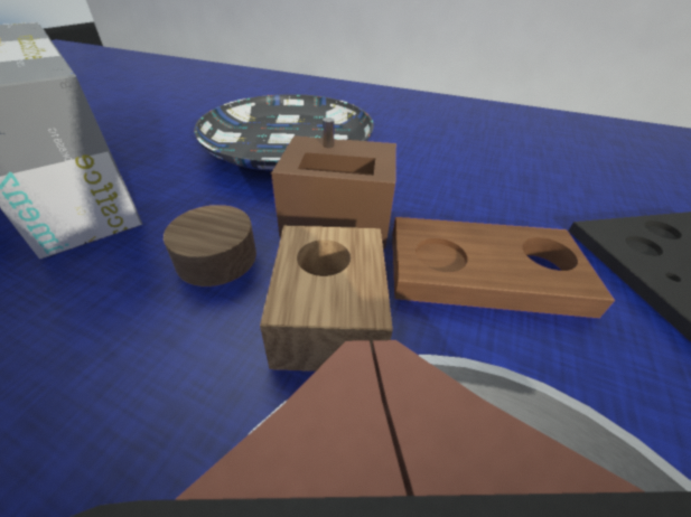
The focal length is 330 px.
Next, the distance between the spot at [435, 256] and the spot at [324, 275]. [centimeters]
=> 6 cm.
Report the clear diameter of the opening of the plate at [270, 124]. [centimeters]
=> 16 cm.
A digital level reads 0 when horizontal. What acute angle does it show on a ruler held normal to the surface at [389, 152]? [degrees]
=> 89 degrees.
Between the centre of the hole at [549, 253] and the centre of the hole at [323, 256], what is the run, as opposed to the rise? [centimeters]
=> 13 cm.
